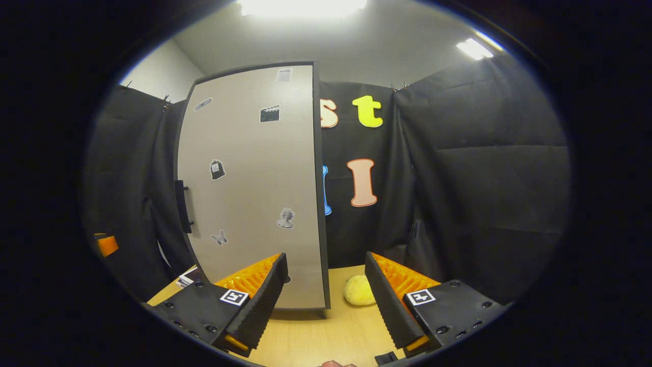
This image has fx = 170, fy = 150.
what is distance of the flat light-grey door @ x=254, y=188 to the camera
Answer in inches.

12.6 inches

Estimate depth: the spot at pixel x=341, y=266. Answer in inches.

36.5 inches

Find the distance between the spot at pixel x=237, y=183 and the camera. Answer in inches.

12.3 inches

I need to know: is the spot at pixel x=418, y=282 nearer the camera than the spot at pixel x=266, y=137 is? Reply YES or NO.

YES

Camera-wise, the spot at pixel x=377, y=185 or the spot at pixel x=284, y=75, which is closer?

the spot at pixel x=284, y=75

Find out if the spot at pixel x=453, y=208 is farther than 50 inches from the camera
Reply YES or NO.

NO

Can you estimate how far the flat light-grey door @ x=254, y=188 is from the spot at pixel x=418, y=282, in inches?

13.0 inches

